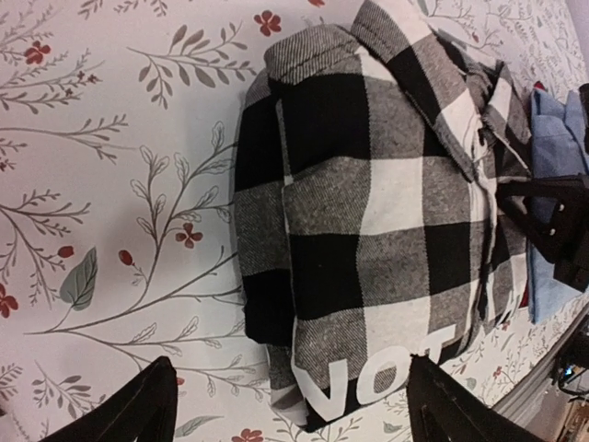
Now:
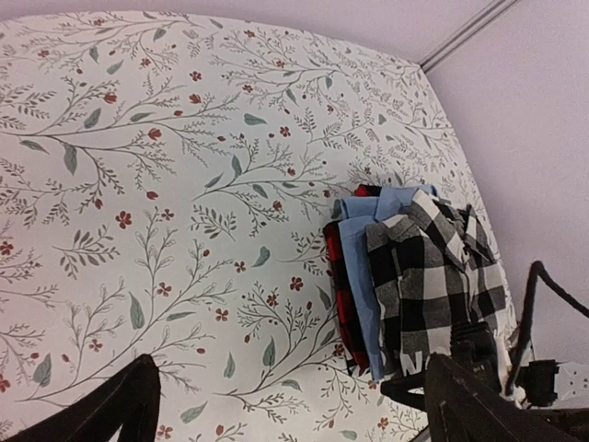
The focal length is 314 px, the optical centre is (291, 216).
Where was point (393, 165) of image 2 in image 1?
[549, 75]
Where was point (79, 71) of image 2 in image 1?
out of view
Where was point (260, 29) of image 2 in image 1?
out of view
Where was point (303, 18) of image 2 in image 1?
out of view
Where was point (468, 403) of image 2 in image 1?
on the gripper
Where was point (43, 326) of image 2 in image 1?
[88, 195]
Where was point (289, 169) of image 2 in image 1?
[473, 34]
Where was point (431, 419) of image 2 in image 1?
on the gripper
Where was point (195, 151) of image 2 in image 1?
out of view
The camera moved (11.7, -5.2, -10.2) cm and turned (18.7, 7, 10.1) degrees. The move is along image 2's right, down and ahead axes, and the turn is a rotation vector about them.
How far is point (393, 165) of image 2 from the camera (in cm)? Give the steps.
Match in image 1: (549, 75)
Lens distortion: too large to triangulate
Estimated depth ≈ 50.3 cm
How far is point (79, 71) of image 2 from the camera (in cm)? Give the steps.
Match in image 1: out of view, so can't triangulate
Estimated depth ≈ 29.4 cm
